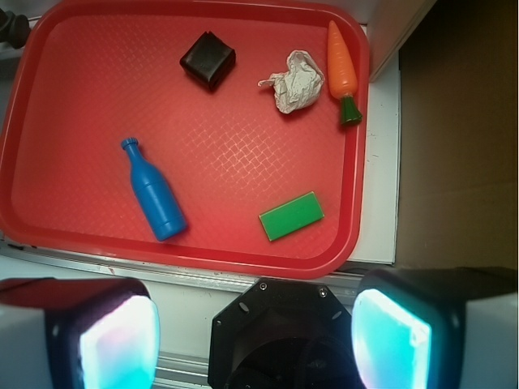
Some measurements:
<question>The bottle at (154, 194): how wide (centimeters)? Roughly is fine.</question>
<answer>3 cm</answer>
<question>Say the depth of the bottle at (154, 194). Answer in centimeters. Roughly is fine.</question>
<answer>27 cm</answer>
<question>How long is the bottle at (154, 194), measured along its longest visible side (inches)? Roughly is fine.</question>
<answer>4 in</answer>
